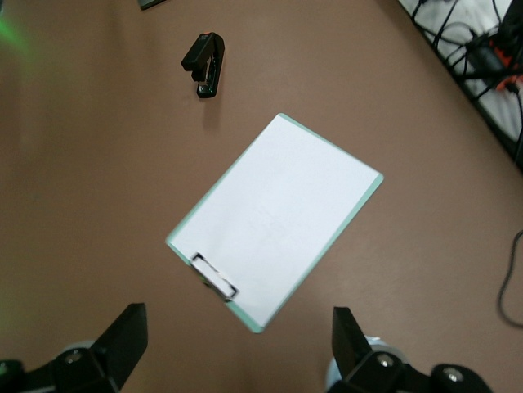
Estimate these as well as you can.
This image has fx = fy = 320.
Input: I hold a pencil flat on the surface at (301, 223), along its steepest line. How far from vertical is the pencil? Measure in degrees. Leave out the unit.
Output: 90
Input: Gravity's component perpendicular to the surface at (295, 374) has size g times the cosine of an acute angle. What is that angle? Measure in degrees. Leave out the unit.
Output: 0
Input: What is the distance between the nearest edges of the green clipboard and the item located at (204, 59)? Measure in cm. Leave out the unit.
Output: 13.5
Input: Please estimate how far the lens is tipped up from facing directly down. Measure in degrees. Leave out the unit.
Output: 24
